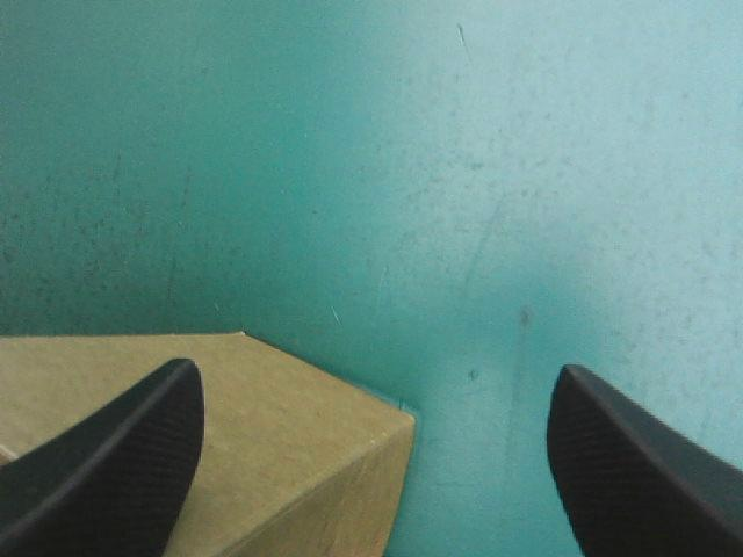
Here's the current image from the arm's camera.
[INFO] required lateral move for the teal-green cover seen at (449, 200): right
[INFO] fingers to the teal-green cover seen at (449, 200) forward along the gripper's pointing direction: 17.1 cm
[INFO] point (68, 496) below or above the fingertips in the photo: below
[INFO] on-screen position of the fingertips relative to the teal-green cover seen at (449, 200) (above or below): below
